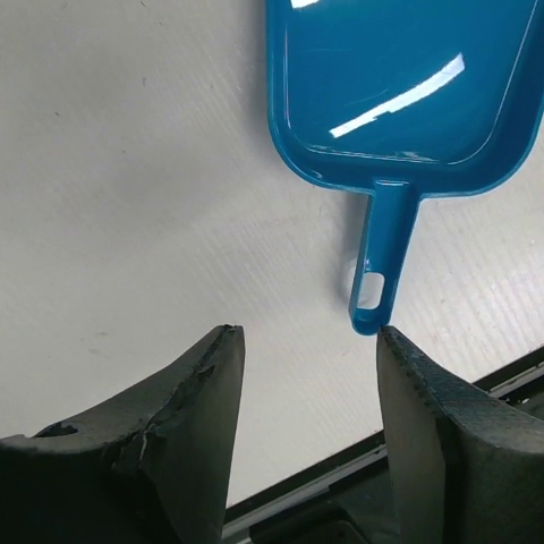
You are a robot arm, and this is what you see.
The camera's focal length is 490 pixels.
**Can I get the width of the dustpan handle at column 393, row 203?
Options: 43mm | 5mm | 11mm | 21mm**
21mm

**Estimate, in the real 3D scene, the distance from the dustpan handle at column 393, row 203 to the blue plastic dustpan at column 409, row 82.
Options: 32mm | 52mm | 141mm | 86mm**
52mm

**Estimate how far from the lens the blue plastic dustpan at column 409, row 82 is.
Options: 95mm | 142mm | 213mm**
213mm

